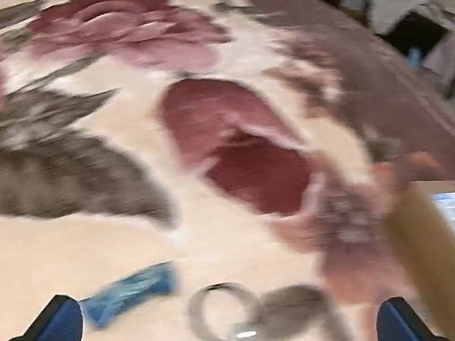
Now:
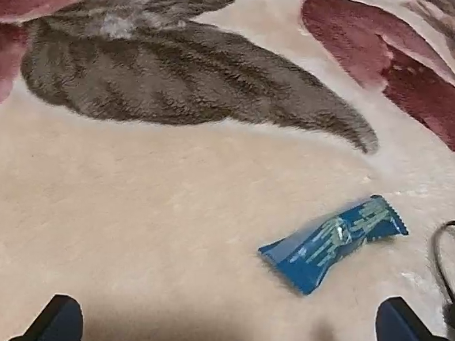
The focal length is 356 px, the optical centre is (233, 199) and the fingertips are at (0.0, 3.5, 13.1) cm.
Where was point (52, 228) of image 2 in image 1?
out of view
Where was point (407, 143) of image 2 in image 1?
[206, 218]
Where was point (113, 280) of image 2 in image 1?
[2, 324]
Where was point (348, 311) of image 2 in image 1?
out of view
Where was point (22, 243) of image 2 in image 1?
out of view
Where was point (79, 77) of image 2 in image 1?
out of view
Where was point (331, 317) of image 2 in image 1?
out of view
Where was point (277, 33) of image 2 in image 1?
[128, 130]
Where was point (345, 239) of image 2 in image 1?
[123, 296]
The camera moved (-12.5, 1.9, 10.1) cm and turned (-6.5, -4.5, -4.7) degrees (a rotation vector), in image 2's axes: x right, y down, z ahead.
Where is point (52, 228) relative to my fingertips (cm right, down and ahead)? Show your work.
In image 1: out of view, so can't triangulate
Estimated depth ≈ 18.0 cm
Right of the camera ≈ -10.1 cm
Down from the camera ≈ 1.6 cm
From the fingertips = (right, down, depth) - fingertips = (-10.1, 1.6, 18.0) - (0.0, 3.5, 13.1) = (-10.1, -1.9, 4.9) cm
Between the fingers? no
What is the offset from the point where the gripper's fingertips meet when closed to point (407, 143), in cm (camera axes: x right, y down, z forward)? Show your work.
In image 1: (206, 218)
Lens distortion: too large to triangulate
Estimated depth ≈ 23.7 cm
Right of the camera ≈ 12.8 cm
Down from the camera ≈ -4.1 cm
From the fingertips = (right, down, depth) - fingertips = (12.8, -4.1, 23.7) - (0.0, 3.5, 13.1) = (12.8, -7.6, 10.6) cm
Between the fingers? no
